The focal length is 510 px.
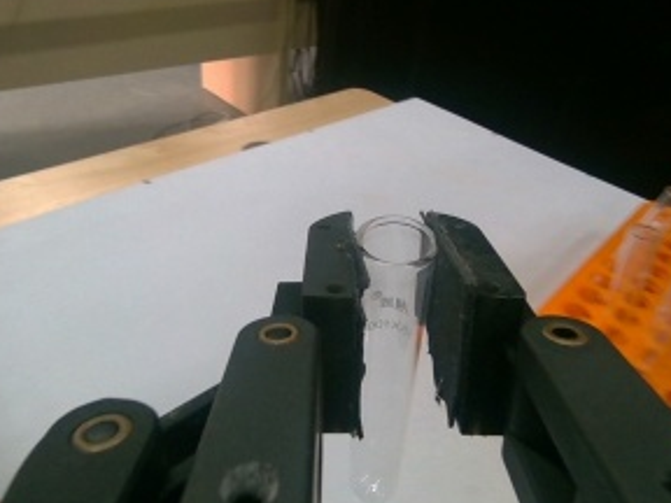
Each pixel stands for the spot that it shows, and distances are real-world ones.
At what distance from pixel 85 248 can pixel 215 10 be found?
5.039 ft

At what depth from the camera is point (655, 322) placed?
0.303 m

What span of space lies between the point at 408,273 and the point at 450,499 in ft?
0.675

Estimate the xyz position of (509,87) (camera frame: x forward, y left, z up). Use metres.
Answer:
(1.234, -0.427, 0.403)

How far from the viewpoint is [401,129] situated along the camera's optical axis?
0.602m

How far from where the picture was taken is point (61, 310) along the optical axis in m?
0.321

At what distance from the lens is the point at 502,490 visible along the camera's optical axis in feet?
0.854

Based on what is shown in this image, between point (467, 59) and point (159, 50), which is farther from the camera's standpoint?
point (159, 50)

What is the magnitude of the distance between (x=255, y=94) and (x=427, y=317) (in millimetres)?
2116

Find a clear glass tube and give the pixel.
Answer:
(385, 343)

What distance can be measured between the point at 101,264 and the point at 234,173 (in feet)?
0.530

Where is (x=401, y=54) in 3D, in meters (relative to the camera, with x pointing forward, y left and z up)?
(1.469, -0.194, 0.574)

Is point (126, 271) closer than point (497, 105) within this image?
Yes

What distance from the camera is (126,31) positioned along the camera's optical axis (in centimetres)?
151.6

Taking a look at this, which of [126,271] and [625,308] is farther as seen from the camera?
[126,271]

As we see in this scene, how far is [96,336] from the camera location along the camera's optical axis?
1.009 feet

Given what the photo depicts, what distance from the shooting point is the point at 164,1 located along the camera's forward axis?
60.58 inches

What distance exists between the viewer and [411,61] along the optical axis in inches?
57.57
